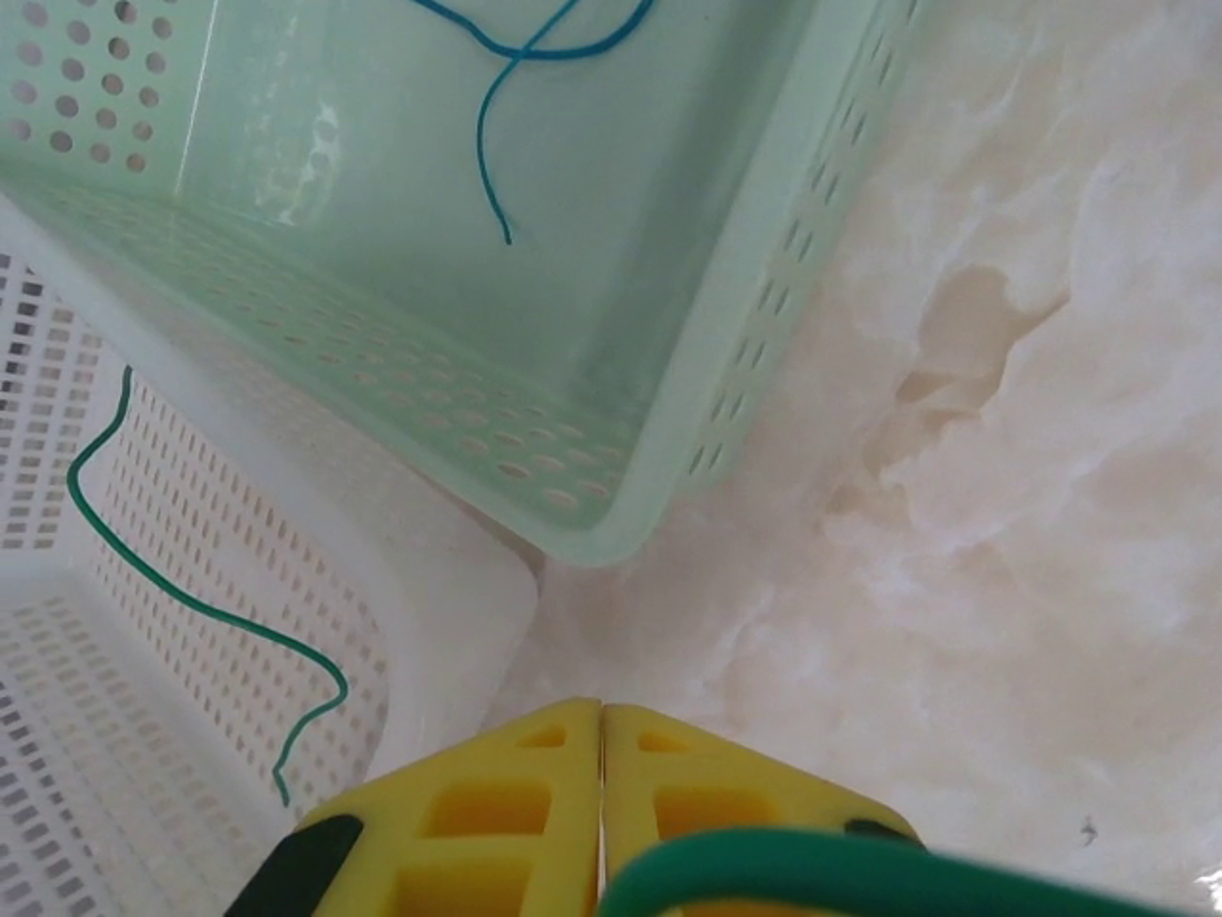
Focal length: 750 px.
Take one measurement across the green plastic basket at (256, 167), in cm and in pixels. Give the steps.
True size ≈ 21.2 cm
Opposite edges: (71, 281), (814, 281)
Apparent size = 814 - 71 = 743 px
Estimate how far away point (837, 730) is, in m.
0.22
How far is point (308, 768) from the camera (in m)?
0.33
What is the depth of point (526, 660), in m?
0.27
